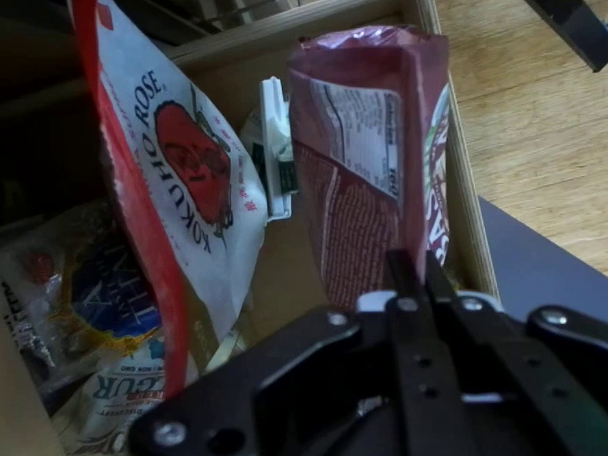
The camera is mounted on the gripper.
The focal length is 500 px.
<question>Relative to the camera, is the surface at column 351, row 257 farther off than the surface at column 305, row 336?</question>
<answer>yes</answer>
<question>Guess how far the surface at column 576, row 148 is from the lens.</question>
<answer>Seen from the camera, the surface at column 576, row 148 lies at a depth of 1285 mm.</answer>
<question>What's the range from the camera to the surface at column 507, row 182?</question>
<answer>The camera is separated from the surface at column 507, row 182 by 1322 mm.</answer>
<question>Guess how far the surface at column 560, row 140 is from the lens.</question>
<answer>The camera is separated from the surface at column 560, row 140 by 1285 mm.</answer>
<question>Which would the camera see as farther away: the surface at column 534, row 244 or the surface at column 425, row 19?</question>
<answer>In this photo, of the surface at column 534, row 244 and the surface at column 425, row 19, the more distant one is the surface at column 534, row 244.</answer>
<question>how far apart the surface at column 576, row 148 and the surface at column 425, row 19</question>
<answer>Measured point to point, the surface at column 576, row 148 and the surface at column 425, row 19 are 1131 mm apart.</answer>
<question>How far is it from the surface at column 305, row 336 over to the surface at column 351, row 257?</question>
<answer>A string stretched from the surface at column 305, row 336 to the surface at column 351, row 257 would measure 88 mm.</answer>
